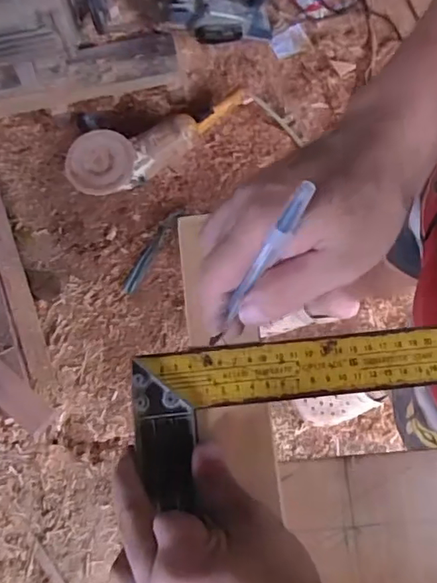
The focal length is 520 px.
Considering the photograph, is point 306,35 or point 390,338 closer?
point 390,338

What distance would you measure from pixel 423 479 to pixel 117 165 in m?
1.06

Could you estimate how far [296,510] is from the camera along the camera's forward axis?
39.3 cm

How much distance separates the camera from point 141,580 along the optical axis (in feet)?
0.92

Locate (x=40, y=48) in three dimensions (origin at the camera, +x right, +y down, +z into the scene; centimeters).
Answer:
(-41.9, -57.0, 123.3)

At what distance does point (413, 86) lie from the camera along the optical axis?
274 millimetres

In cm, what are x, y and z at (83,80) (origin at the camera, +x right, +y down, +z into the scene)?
(-34.5, -53.8, 133.5)

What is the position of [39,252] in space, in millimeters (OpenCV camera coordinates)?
(-481, -104, 1397)

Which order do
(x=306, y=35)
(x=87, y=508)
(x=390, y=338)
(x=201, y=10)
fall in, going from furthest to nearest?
(x=306, y=35) → (x=201, y=10) → (x=87, y=508) → (x=390, y=338)

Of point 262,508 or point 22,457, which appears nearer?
point 262,508

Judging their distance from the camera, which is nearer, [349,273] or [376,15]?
[349,273]

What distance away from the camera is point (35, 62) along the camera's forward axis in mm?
1298

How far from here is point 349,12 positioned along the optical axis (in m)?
1.48

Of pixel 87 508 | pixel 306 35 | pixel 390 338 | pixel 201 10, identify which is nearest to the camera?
pixel 390 338

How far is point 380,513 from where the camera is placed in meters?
0.39

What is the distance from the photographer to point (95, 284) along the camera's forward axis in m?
1.37

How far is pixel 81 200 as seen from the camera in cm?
142.3

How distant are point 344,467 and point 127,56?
1.26 meters

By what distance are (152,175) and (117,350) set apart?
1.567 feet

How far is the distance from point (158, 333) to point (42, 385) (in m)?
0.31

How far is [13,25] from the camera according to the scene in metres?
1.17

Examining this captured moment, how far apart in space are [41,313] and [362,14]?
47.47 inches

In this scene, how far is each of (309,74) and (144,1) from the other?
18.93 inches
